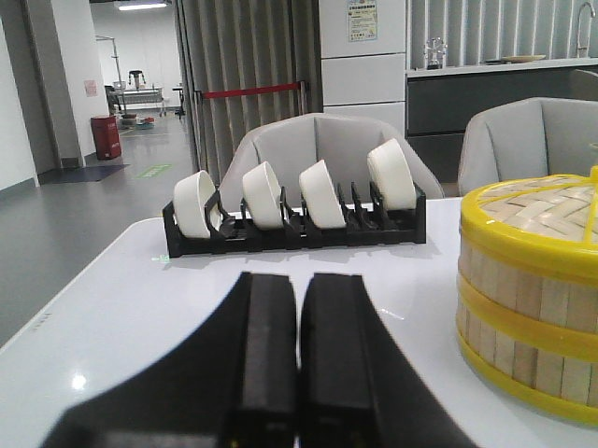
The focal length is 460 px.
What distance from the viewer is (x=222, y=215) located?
799 mm

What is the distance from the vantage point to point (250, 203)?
2.320ft

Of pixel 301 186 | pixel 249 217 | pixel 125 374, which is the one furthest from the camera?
pixel 249 217

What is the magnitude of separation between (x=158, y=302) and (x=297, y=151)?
1.831ft

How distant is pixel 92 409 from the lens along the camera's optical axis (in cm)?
6.3

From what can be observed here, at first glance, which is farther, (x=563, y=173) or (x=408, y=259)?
(x=563, y=173)

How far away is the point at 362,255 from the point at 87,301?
0.378m

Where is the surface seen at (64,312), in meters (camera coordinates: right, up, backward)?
(-0.292, -0.135, -0.572)

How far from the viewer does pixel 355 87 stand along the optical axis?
3081mm

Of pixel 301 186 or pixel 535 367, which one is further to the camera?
pixel 301 186

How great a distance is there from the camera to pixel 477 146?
1.029 meters

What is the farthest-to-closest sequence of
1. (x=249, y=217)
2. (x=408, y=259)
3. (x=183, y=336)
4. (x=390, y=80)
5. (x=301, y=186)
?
(x=390, y=80)
(x=249, y=217)
(x=301, y=186)
(x=408, y=259)
(x=183, y=336)

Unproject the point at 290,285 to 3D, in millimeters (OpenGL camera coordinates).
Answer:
(-2, -20, -110)

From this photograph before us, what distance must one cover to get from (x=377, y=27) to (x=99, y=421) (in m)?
3.142

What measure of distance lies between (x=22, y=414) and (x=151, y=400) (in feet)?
1.400

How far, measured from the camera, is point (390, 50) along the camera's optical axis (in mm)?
2973

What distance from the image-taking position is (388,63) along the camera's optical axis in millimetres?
3003

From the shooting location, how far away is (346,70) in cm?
305.7

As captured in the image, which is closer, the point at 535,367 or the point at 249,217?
the point at 535,367

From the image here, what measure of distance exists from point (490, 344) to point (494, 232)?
100 mm

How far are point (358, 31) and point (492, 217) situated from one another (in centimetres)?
281.7

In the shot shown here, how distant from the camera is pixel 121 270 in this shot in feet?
2.242

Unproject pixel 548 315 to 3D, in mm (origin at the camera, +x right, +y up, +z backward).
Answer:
(184, -83, -341)
